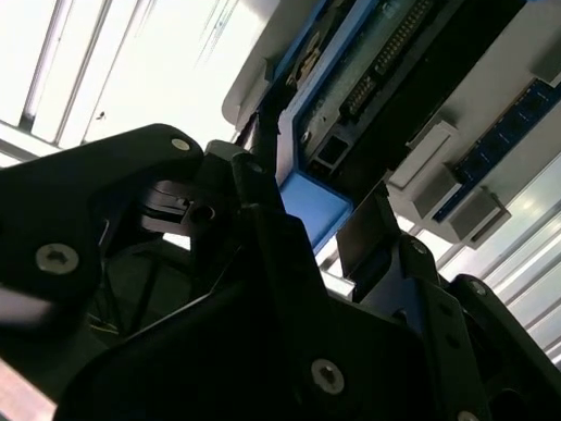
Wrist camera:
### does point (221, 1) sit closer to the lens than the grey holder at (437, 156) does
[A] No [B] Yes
[B] Yes

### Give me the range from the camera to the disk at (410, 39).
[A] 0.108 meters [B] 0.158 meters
[A] 0.108 meters

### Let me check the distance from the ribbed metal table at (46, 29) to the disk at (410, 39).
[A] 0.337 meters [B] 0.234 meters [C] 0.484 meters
[B] 0.234 meters

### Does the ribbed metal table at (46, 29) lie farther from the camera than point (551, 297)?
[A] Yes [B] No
[B] No

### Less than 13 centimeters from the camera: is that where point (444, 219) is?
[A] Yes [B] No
[B] No

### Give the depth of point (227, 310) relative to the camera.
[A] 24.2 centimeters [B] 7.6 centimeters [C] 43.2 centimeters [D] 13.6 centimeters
[B] 7.6 centimeters

